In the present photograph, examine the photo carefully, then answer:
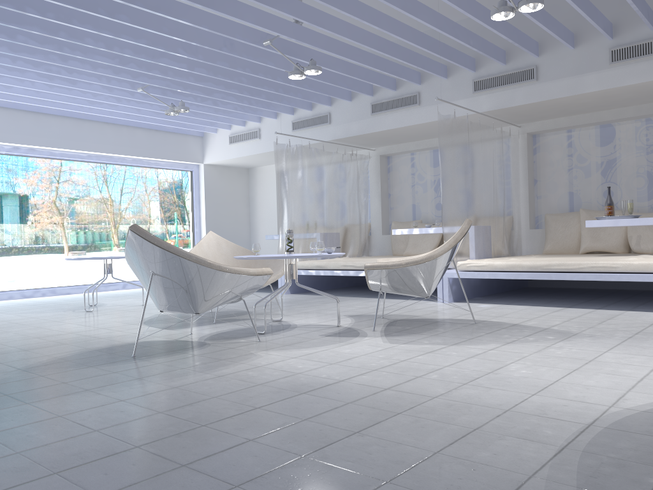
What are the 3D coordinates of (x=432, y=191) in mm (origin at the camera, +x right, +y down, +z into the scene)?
(1506, -755, 8020)

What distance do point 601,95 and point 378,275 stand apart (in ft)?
11.3

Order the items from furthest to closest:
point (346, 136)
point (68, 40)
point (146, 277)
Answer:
point (346, 136)
point (68, 40)
point (146, 277)

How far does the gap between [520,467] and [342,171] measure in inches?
256

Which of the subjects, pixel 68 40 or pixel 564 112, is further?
pixel 564 112

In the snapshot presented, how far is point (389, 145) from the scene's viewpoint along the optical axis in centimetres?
824

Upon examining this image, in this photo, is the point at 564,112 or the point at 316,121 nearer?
the point at 564,112

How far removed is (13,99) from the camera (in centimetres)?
690

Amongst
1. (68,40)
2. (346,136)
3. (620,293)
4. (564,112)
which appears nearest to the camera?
(68,40)

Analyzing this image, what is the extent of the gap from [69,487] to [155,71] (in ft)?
17.3

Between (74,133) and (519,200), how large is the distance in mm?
6007

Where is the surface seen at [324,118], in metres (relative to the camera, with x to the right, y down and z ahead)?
(-0.02, -1.72, 7.70)

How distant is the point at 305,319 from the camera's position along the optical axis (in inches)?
179

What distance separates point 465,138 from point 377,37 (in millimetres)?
1372

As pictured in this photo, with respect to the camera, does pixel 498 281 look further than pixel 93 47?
Yes

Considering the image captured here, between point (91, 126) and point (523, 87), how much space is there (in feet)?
19.0

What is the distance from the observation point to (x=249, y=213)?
404 inches

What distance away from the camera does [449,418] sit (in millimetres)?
1937

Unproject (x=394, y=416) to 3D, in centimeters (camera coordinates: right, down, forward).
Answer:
(24, 60, 199)

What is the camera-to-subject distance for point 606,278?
14.7 ft

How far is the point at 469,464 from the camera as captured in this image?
154cm

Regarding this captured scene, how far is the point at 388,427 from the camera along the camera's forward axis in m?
1.87

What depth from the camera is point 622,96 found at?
572 cm
